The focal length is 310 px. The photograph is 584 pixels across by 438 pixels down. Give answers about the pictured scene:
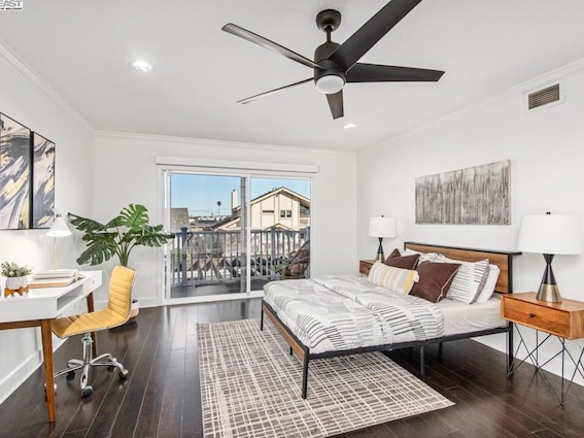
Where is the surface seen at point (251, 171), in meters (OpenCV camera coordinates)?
(-0.69, -0.81, 5.30)

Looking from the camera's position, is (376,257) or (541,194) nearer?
(541,194)

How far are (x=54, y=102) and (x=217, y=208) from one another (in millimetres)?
2580

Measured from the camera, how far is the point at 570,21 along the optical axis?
205 centimetres

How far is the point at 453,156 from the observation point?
12.4 ft

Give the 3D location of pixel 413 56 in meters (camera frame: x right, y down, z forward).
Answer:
(0.97, -1.29, 2.47)

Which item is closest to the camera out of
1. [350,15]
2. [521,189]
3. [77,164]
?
[350,15]

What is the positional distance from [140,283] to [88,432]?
9.74 ft

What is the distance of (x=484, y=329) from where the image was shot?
9.40ft

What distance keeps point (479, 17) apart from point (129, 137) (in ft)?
14.9

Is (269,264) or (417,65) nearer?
(417,65)

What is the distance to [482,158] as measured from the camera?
134 inches

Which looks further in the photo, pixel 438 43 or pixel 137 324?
pixel 137 324

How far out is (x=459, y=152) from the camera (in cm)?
369

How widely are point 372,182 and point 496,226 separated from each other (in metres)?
2.43

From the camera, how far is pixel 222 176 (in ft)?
17.1

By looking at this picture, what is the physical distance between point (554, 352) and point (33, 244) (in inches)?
187

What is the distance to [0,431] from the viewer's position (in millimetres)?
1954

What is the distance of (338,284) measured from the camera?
139 inches

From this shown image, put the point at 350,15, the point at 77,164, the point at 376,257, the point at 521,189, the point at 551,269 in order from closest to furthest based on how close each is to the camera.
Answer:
the point at 350,15 < the point at 551,269 < the point at 521,189 < the point at 77,164 < the point at 376,257

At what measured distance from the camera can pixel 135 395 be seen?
2367 millimetres

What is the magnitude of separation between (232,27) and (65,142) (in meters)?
3.01

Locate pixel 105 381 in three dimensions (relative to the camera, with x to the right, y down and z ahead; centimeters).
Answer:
(-154, 134, 255)
